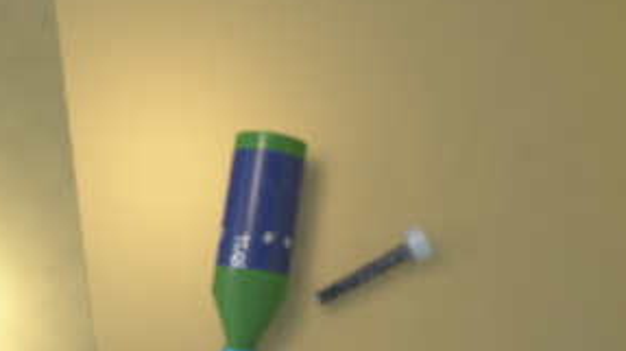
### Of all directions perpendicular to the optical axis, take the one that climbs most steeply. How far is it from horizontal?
12°

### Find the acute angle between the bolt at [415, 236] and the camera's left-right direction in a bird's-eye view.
29°

